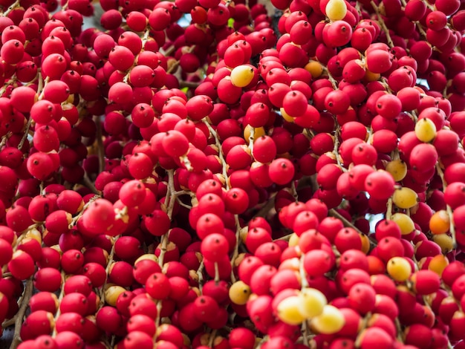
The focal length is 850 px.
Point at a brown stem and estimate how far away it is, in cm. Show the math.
Position in the image: (99, 144)
Edge pixels: (97, 116), (102, 171)
Size in pixels = √((102 - 97)² + (171 - 116)²) = 55 px
Real size ≈ 3.4 cm
Depth = focal length · real size / size in pixels = 850 · 3.4 / 55 = 52.5 cm
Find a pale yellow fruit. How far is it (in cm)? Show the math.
Position in the image: (328, 321)
Edge pixels: (311, 328), (342, 314)
Size in pixels = √((342 - 311)² + (328 - 314)²) = 34 px
Real size ≈ 1.4 cm
Depth = focal length · real size / size in pixels = 850 · 1.4 / 34 = 35.0 cm
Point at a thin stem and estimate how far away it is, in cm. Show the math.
Position in the image: (448, 208)
Edge pixels: (438, 162), (455, 248)
Size in pixels = √((455 - 438)² + (248 - 162)²) = 88 px
Real size ≈ 4.1 cm
Depth = focal length · real size / size in pixels = 850 · 4.1 / 88 = 39.6 cm
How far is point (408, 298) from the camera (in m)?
0.38
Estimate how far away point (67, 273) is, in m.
0.42
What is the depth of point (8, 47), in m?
0.45
